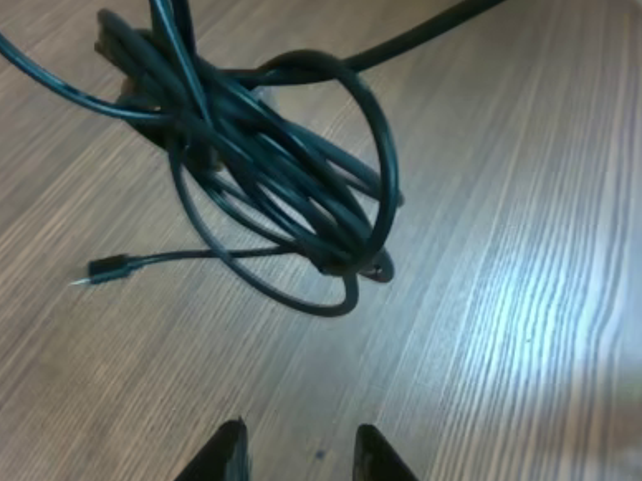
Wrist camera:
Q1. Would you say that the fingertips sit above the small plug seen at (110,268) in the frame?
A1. No

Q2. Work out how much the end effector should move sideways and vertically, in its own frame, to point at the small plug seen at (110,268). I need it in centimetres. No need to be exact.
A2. Left: 11 centimetres, then down: 6 centimetres

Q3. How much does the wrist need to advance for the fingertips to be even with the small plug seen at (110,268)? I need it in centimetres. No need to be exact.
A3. 19 centimetres

